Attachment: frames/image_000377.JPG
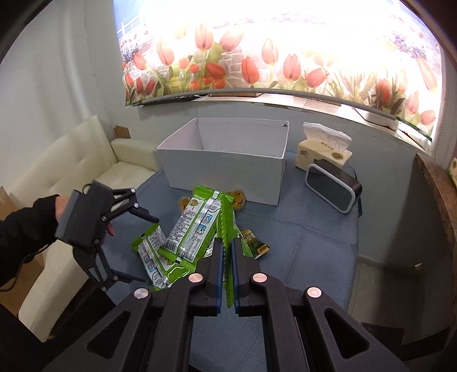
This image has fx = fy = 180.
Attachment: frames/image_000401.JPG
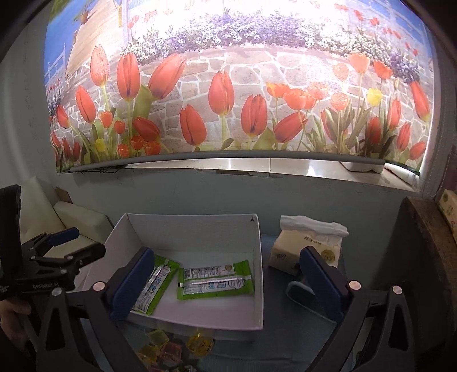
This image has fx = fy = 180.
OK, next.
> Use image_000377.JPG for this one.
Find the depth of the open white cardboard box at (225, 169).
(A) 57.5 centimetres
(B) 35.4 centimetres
B
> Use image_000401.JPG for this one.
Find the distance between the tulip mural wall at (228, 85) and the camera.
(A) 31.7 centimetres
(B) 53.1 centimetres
A
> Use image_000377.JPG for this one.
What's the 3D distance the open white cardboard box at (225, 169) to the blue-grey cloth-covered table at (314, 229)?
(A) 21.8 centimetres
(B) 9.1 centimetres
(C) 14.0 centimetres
A
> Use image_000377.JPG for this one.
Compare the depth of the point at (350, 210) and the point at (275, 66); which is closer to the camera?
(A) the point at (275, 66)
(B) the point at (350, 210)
B
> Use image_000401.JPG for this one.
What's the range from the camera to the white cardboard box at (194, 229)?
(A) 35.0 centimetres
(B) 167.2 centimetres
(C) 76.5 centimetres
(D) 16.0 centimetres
A
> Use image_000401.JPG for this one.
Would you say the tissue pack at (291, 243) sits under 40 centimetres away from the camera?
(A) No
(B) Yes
B
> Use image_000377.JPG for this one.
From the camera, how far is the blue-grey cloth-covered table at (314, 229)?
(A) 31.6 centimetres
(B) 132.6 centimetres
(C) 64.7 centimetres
A
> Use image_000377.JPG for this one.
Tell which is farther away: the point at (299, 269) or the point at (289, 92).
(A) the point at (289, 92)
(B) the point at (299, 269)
A
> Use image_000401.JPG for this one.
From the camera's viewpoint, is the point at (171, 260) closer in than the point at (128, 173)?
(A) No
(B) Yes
B
